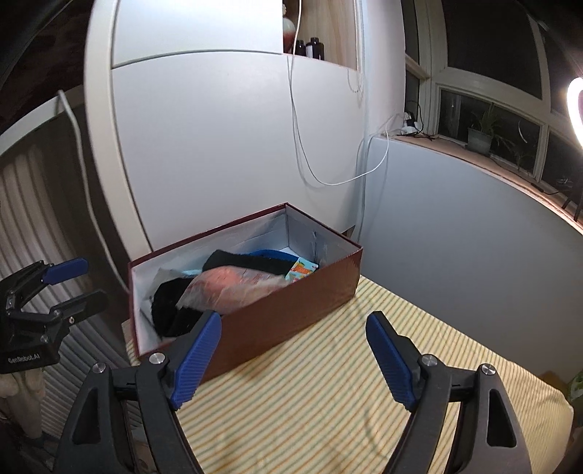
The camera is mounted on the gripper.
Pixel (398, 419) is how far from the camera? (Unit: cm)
18.5 cm or so.
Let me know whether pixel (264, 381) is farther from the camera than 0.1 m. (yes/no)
yes
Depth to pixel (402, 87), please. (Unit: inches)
24.0 in, roughly.
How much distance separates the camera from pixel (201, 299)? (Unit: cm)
That's 22.5 cm.
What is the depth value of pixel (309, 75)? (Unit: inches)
It's roughly 14.4 in from the lens.
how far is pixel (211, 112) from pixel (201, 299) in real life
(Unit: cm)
approx 27.9 cm
